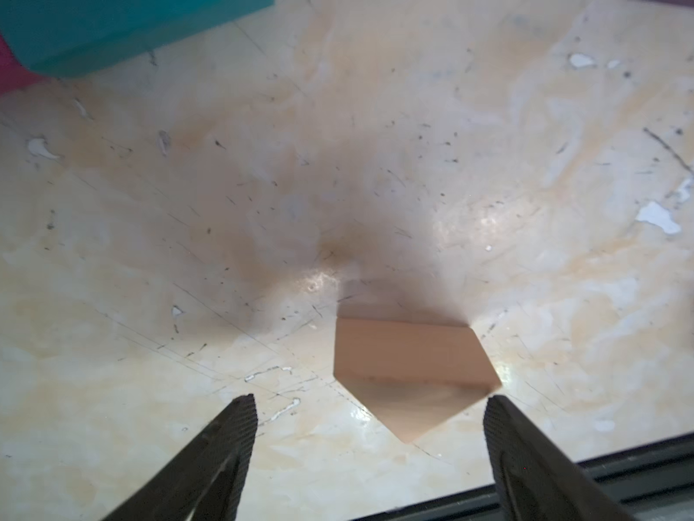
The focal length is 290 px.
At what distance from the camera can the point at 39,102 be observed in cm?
8.9

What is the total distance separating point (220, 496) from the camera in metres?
0.085

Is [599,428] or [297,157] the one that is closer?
[297,157]

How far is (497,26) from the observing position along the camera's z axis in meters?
0.079

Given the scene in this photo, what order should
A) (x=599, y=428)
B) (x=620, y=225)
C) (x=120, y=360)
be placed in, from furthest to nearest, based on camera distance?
1. (x=599, y=428)
2. (x=120, y=360)
3. (x=620, y=225)

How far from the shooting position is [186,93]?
8.8 cm

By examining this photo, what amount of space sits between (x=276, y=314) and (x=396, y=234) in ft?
0.185

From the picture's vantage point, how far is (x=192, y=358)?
12.8 cm

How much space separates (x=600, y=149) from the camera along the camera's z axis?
0.093 metres

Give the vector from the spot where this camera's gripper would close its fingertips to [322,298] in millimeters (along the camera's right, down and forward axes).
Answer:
(-16, -33, 20)

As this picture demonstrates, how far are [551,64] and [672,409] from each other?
18.3 cm

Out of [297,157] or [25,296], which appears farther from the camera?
[25,296]

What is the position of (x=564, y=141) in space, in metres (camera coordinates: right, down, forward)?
(0.074, -0.038, 0.092)

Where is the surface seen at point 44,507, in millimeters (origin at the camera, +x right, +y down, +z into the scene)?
(-157, 120, 168)

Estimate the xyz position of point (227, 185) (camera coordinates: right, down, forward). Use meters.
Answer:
(-0.039, -0.023, 0.099)

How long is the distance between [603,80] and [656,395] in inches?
6.02

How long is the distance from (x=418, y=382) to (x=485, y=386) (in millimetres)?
23

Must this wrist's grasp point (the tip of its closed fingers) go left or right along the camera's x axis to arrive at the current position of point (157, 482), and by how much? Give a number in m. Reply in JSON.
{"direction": "left", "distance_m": 0.047}

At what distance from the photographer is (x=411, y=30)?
0.080m

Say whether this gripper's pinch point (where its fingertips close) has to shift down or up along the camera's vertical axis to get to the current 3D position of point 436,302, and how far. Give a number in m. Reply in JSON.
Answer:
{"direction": "up", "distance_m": 0.031}

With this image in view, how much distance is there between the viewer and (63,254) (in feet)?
0.357

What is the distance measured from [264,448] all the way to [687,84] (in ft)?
0.713

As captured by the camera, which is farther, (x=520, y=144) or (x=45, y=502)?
(x=45, y=502)

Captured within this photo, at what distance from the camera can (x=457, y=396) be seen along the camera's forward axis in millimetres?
98

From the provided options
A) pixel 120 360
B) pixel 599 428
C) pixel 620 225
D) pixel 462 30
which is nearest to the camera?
pixel 462 30

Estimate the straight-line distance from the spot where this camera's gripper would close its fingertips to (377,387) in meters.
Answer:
0.009

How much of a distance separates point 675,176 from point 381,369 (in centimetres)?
12.4
